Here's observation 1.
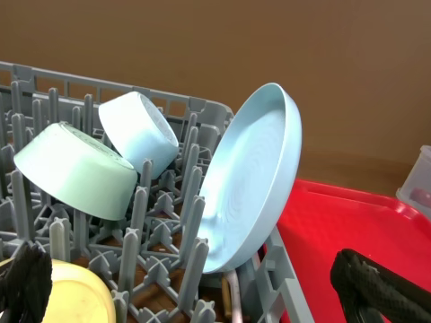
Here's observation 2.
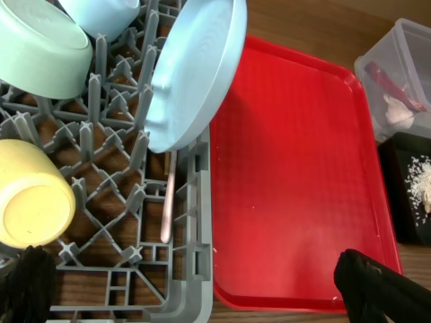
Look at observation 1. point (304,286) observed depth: 32.5 cm
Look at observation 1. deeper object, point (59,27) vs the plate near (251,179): point (59,27)
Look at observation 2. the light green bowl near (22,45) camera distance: 23.3 cm
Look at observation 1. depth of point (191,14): 52.8 cm
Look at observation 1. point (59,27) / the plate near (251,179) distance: 46.7 cm
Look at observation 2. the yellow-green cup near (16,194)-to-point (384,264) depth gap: 24.9 cm
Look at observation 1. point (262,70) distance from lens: 59.3 cm
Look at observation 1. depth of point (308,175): 56.3 cm
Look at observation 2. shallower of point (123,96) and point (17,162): point (17,162)
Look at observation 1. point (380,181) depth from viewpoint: 61.7 cm
